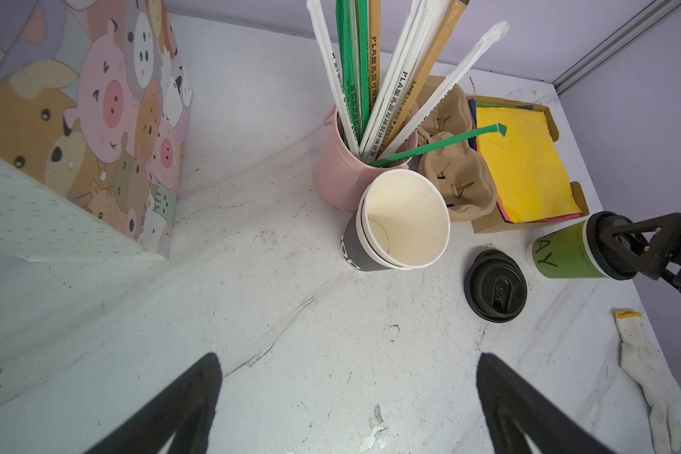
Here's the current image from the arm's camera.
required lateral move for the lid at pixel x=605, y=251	Right.
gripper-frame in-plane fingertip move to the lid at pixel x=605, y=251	0.331 meters right and 0.093 meters down.
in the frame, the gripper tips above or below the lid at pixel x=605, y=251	Below.
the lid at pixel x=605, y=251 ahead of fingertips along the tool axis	0.220 meters.
